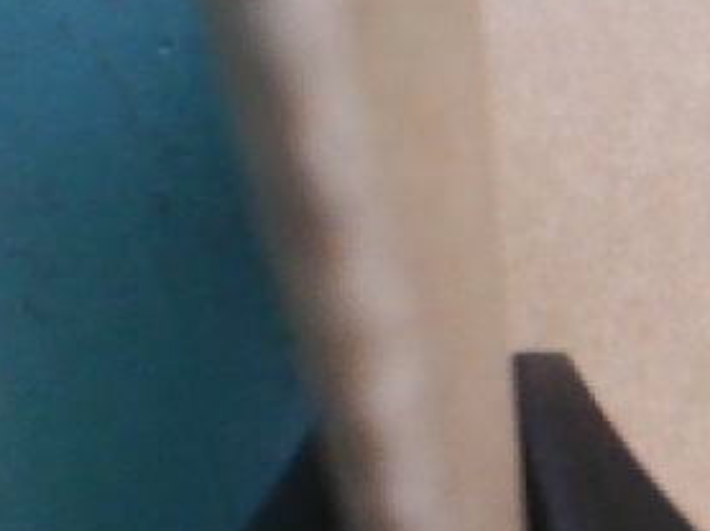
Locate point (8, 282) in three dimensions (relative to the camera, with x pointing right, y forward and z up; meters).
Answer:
(-0.058, 0.222, -0.002)

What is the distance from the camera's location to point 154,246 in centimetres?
22.3

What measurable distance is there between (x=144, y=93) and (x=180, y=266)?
0.031 metres

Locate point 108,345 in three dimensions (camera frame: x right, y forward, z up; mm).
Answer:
(-42, 226, -13)

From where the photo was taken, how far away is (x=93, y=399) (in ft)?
0.748

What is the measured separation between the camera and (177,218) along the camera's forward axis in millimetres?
222

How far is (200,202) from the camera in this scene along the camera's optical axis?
0.221 meters

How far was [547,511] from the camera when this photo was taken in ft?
0.292

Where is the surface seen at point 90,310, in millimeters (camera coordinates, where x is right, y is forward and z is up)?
(-45, 224, -7)

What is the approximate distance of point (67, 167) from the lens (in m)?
0.219

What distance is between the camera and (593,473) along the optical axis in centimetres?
9.3

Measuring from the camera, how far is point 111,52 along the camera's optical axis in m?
0.215

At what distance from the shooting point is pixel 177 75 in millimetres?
217

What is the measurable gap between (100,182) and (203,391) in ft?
0.135
